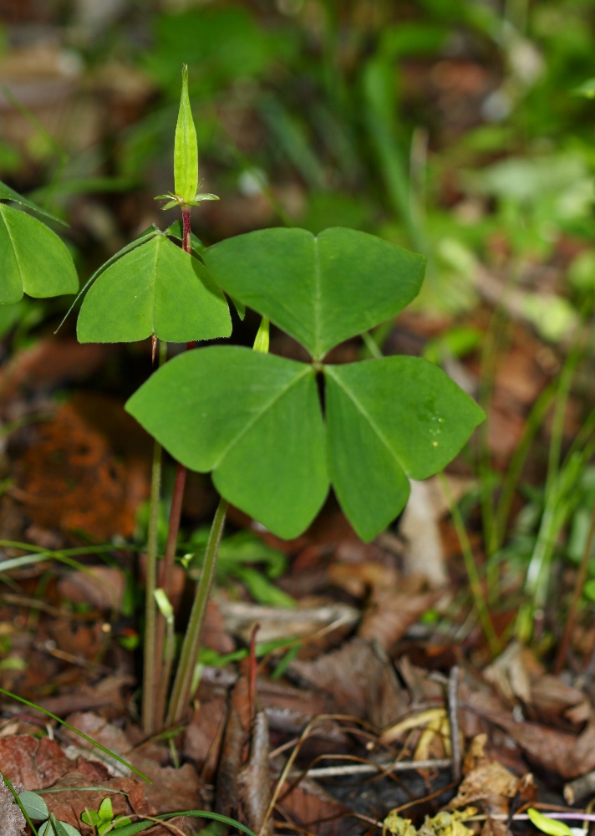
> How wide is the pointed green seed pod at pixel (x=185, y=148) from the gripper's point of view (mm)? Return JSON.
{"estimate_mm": 4}
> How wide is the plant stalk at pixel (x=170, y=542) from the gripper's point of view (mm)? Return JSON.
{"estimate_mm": 2}
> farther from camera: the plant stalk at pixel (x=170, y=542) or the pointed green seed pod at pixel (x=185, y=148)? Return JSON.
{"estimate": "plant stalk"}
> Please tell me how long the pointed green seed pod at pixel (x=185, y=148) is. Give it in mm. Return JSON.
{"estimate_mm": 25}
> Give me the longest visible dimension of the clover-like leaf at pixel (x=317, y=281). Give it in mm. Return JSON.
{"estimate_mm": 40}
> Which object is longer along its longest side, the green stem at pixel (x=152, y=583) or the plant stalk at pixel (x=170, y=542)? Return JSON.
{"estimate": "plant stalk"}
